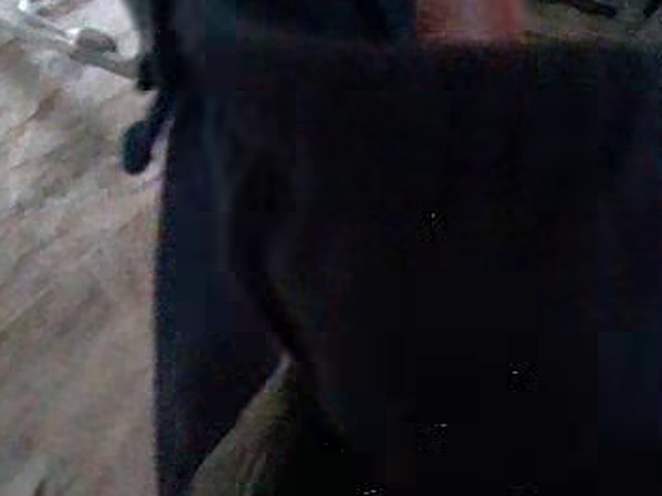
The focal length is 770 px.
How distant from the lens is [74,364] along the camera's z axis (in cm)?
81.1

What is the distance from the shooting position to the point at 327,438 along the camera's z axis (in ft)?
0.21

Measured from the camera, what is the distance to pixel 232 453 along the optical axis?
67mm

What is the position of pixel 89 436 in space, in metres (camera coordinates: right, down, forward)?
(-0.235, 0.186, 0.769)

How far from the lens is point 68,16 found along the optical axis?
1107mm

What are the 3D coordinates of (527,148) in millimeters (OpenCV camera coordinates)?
(15, -7, 56)

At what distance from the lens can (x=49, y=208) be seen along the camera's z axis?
920 millimetres

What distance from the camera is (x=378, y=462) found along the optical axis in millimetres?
61

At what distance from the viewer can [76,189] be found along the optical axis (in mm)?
940

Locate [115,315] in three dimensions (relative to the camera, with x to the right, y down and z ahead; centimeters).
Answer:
(-23.0, 7.4, 85.1)

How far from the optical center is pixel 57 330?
0.83 metres

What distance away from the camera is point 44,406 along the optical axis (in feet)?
2.56
